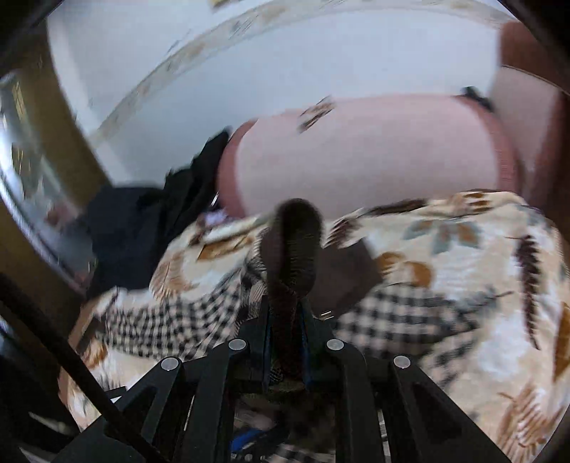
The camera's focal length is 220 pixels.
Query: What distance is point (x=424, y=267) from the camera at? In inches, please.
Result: It's 12 in away.
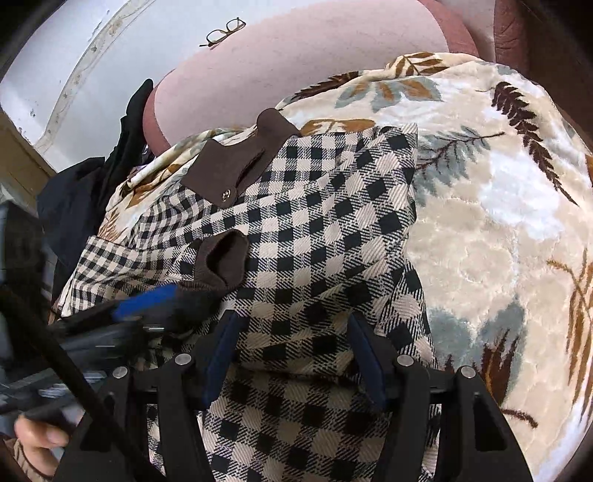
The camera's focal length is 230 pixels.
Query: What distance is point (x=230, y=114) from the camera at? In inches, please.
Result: It's 15 in away.
